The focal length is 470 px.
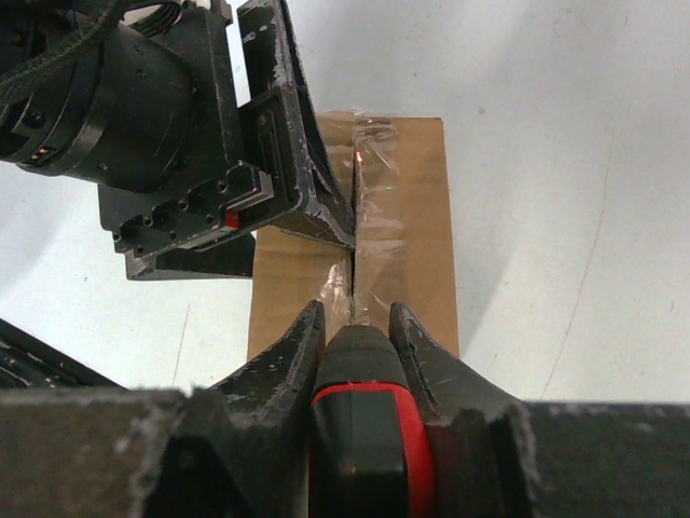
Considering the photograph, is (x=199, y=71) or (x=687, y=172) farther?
(x=687, y=172)

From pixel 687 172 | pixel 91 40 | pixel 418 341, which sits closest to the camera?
pixel 418 341

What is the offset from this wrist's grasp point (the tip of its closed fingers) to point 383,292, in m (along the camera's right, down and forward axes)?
(0.015, -0.001, 0.081)

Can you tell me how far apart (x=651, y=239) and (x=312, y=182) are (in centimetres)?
31.1

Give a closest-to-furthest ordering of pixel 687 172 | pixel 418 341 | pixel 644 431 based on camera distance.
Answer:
pixel 644 431, pixel 418 341, pixel 687 172

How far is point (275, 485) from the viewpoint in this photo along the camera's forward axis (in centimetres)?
6.7

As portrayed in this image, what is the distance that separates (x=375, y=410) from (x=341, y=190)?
0.177m

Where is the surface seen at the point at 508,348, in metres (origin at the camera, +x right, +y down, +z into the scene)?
(0.120, 0.065, 0.336)

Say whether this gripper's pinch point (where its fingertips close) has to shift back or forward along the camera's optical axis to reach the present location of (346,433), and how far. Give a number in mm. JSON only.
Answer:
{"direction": "back", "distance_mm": 77}

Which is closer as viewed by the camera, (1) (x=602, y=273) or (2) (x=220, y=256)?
(2) (x=220, y=256)

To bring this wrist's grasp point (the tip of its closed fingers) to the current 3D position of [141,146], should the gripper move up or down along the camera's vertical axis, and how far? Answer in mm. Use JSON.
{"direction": "up", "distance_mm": 56}

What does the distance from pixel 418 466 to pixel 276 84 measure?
0.156 metres

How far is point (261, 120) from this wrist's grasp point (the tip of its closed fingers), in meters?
0.086

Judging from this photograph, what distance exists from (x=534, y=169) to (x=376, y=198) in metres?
0.192

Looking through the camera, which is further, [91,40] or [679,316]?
[679,316]

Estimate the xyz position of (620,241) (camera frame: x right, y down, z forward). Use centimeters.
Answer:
(21.6, -1.4, 35.4)

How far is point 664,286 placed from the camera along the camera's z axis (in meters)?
0.343

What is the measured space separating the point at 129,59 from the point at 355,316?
14.0 centimetres

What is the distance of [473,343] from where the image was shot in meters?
0.337

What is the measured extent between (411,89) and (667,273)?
0.252 meters

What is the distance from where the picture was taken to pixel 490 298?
0.346 metres

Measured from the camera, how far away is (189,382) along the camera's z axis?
33.7 cm

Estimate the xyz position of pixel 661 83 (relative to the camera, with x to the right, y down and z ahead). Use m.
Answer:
(0.274, -0.152, 0.389)

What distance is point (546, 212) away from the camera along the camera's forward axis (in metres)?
0.362

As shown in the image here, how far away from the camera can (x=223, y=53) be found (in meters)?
0.181

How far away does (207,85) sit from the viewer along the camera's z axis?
0.173 m

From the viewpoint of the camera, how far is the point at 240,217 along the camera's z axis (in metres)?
0.177
